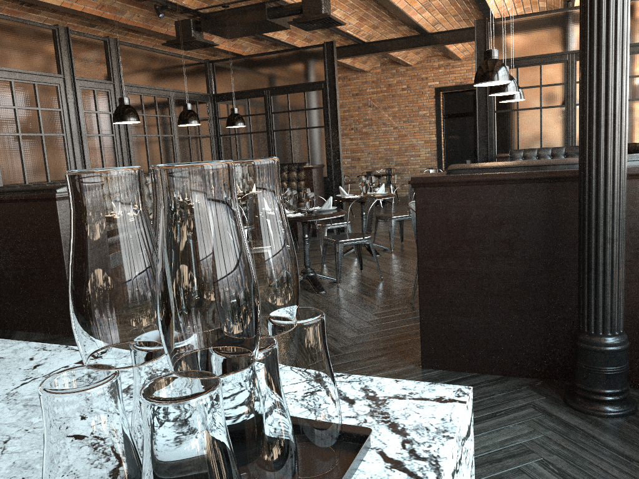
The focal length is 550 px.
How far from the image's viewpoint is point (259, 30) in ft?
27.2

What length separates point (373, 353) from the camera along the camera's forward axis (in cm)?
365

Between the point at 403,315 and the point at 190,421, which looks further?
the point at 403,315

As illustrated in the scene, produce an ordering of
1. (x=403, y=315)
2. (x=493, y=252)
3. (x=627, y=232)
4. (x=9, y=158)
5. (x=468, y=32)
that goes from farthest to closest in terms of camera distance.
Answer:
(x=468, y=32) > (x=9, y=158) > (x=403, y=315) > (x=493, y=252) > (x=627, y=232)

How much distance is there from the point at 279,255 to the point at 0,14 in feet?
22.6

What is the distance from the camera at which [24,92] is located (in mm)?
6375

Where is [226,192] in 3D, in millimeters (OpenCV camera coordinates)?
(-90, -45, 533)

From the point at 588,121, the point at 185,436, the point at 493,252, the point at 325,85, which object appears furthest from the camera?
the point at 325,85

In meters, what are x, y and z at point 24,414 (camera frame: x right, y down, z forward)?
(-0.52, 0.31, 0.98)

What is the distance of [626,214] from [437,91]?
1256cm

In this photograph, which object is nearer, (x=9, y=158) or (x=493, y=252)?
(x=493, y=252)

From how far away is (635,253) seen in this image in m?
2.80

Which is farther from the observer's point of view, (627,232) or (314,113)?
(314,113)

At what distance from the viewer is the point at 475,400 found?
9.46 feet

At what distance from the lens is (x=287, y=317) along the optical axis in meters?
0.66

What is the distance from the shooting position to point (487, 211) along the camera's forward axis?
3044 mm

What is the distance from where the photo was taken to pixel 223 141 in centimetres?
993

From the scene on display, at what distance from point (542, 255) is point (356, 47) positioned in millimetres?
9293

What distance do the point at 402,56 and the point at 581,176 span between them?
11686 mm

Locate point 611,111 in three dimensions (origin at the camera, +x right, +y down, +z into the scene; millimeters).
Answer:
(1301, -570, 2462)

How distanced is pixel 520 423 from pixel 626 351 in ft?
2.01

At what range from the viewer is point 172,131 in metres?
8.81

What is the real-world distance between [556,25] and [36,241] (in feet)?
23.1
